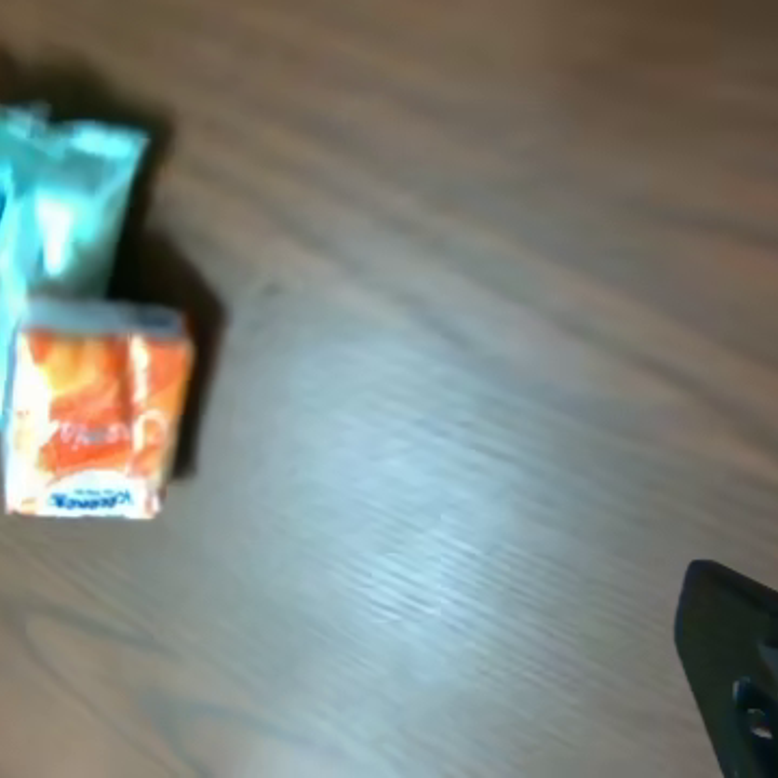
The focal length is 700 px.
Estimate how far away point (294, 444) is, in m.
0.23
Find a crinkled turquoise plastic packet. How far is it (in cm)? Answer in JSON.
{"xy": [11, 238], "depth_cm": 20.9}
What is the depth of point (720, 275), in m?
0.16
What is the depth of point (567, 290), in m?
0.18
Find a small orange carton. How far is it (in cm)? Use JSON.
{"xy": [96, 407], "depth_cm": 21.6}
